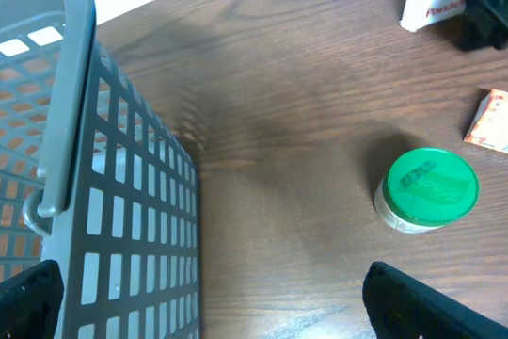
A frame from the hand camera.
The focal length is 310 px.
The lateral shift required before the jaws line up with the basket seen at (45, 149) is 7.3 cm to the left.
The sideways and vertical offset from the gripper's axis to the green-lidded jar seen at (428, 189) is 17.8 cm to the right and 5.3 cm down.
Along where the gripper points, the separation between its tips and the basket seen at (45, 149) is 5.4 cm.
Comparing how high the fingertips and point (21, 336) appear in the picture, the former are higher.
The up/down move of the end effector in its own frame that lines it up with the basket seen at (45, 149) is 2.1 cm up.
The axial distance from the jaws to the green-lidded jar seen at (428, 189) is 14.8 cm.
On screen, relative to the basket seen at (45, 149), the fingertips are lower.
